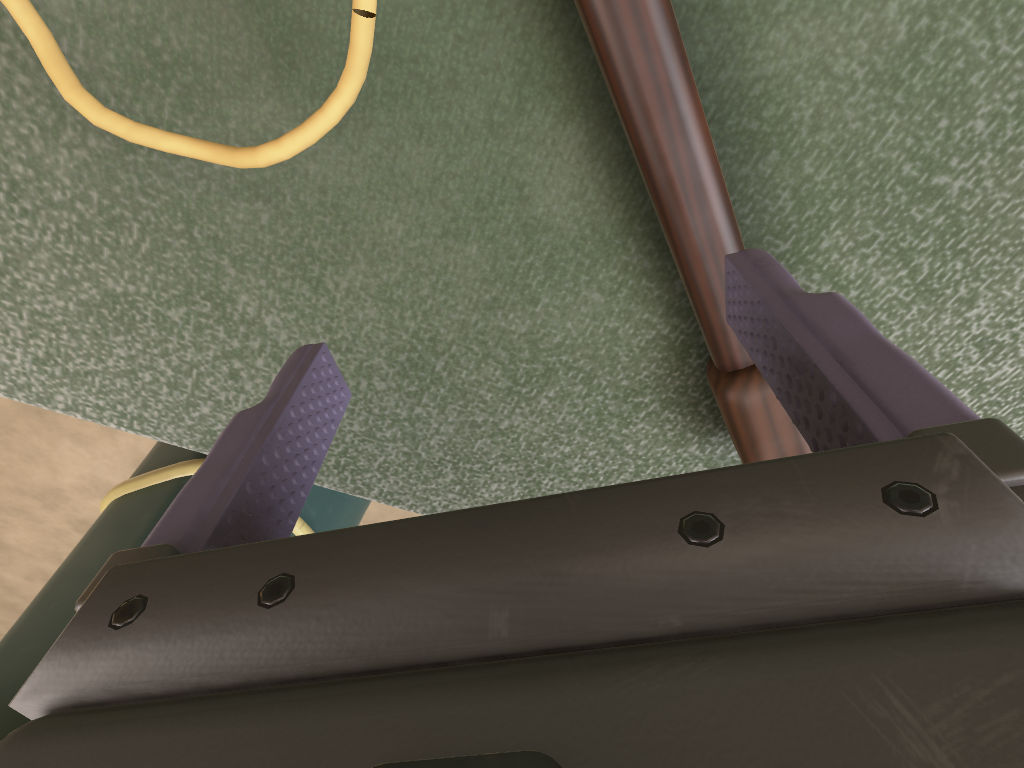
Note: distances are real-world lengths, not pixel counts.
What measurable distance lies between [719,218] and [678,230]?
0.064 ft

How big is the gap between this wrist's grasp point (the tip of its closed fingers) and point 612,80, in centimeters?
14.4

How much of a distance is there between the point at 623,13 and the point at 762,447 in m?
0.244

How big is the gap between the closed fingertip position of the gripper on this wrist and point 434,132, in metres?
0.166

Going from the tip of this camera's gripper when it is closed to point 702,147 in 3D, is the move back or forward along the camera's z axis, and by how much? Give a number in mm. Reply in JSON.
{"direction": "forward", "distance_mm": 89}

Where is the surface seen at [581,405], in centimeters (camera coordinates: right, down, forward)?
(4.8, 1.5, 37.1)

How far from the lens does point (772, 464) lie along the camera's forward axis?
63mm

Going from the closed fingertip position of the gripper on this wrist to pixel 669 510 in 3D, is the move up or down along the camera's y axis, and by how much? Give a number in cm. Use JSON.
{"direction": "down", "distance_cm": 2.9}

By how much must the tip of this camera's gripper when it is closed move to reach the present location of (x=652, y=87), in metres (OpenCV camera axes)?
(0.056, -0.110, 0.074)

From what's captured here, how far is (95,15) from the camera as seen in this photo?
241 mm

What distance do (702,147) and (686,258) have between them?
54 mm

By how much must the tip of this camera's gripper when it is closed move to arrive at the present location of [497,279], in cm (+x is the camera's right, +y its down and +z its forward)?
(-1.1, -4.6, 16.4)

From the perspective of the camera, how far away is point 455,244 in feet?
0.995

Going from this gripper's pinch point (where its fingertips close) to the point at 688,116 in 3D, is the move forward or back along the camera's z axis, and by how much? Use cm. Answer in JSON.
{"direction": "forward", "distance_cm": 8.2}

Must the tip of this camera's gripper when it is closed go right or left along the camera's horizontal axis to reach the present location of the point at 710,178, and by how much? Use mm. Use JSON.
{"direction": "right", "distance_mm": 89}

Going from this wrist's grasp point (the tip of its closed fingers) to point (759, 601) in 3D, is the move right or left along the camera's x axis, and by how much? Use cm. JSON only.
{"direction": "right", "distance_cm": 2.0}

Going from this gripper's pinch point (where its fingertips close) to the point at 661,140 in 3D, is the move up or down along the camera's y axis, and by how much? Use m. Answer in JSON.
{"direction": "up", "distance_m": 0.093}

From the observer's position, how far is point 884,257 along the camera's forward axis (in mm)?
306

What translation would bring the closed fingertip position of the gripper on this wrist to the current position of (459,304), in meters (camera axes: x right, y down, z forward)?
(-0.035, -0.033, 0.174)

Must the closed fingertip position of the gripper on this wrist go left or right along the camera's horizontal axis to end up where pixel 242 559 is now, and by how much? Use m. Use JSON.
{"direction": "left", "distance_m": 0.038}
